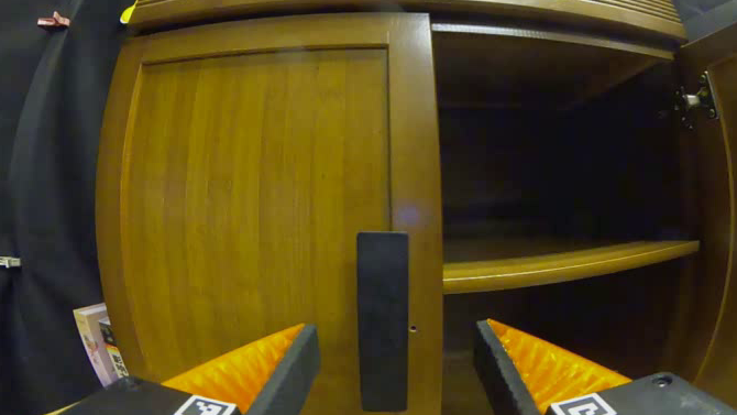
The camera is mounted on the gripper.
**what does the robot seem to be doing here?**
It seems to be opening or closing a cabinet door.

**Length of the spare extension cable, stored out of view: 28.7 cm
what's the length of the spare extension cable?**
The spare extension cable is 28.7 cm long.

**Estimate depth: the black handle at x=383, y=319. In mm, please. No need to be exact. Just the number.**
195

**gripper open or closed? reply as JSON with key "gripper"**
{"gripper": "open"}

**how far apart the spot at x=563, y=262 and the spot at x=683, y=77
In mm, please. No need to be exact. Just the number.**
251

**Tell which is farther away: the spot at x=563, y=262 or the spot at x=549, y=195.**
spot at x=549, y=195

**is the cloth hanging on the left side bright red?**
No, the cloth on the left is black or very dark.

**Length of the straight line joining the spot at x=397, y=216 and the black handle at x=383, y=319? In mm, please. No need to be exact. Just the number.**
77

